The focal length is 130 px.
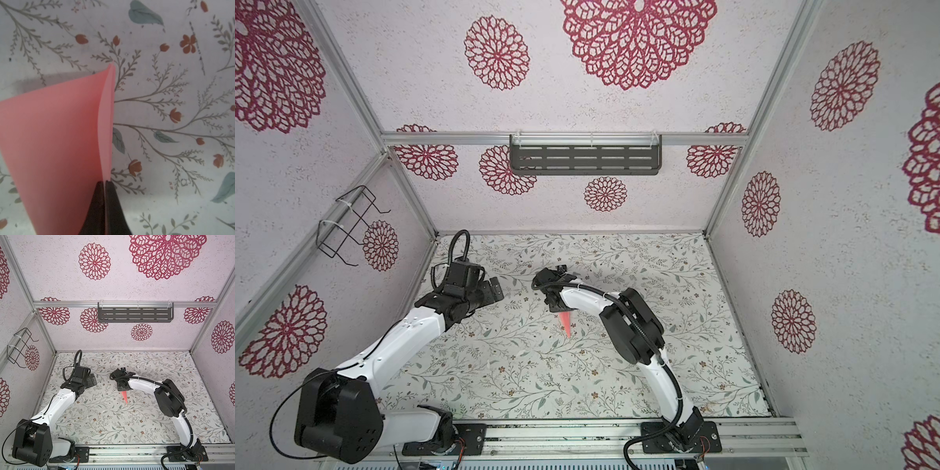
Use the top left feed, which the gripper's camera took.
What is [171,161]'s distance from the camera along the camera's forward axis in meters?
0.117

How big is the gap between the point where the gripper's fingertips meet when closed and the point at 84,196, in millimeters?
19

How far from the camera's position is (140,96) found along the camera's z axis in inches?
4.36

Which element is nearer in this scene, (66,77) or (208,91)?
(66,77)

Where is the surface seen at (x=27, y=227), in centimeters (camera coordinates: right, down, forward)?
(-6.6, 7.5, 9.2)

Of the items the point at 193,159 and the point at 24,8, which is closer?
the point at 24,8

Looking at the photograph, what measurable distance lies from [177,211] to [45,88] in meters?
0.143

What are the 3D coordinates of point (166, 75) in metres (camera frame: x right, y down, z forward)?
(0.041, -0.033, 0.116)

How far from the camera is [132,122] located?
109 mm

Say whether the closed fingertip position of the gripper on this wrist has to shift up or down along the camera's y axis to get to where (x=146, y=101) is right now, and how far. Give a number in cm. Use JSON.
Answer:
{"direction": "up", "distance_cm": 6.1}

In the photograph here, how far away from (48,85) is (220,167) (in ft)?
0.526

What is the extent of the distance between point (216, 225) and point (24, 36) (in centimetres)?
21.7

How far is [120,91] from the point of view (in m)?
0.107

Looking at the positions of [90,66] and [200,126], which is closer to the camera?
[90,66]

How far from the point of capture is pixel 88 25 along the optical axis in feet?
0.331

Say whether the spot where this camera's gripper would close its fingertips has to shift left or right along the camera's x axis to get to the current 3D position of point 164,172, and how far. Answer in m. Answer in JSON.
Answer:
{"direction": "right", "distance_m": 0.049}

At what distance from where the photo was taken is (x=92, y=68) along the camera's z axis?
102 mm

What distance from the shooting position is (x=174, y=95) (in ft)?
0.385

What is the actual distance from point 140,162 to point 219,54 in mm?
116

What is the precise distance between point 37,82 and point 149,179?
11.4cm

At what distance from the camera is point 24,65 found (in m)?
0.090

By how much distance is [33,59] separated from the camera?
92mm

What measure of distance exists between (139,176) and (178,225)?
5.3cm

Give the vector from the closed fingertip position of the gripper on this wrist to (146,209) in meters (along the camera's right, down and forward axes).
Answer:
(0.033, 0.022, 0.017)

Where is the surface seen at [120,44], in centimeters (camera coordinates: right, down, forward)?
(0.2, -5.6, 10.7)
